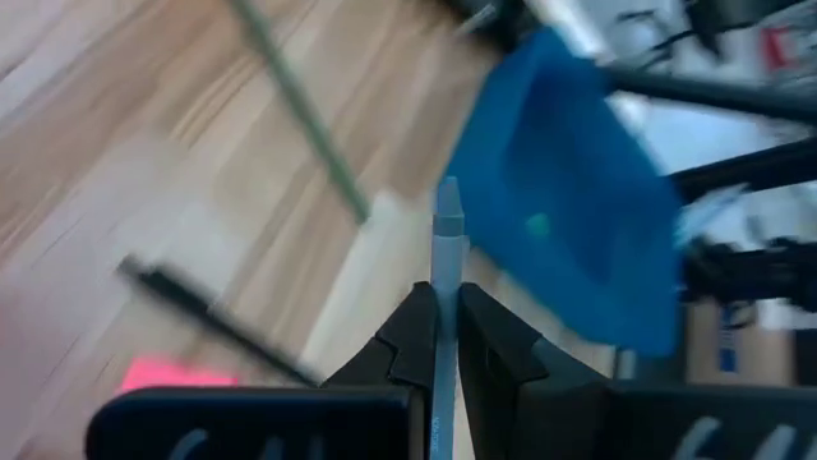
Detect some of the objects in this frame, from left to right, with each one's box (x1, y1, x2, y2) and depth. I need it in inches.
pink sticky note: [120, 358, 239, 394]; 7.3 in
blue plastic tray: [446, 28, 679, 355]; 16.4 in

